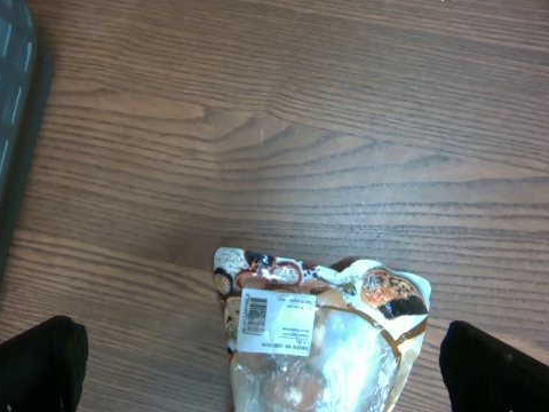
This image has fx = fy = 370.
How far away does the spot at <503, 85> sit from the point where this was shot? Report lengths in metres. Digits only. -> 0.286
For the spot at <72, 151> and the spot at <289, 341>, which is farther from the camera? -> spot at <72, 151>
the camera and the spot at <277, 230> more than 0.61 meters apart? Reply YES or NO. -> NO
Give me the range from the camera to the spot at <272, 175>. Report lengths in metres. Digits only. -> 0.282
Checking: how far is the spot at <272, 175> from the spot at <503, 85>? Report lengths in metres. Digits only. -> 0.188
Distance of the spot at <415, 381> from the lens? Report lengths in metres. Digits only. -> 0.270
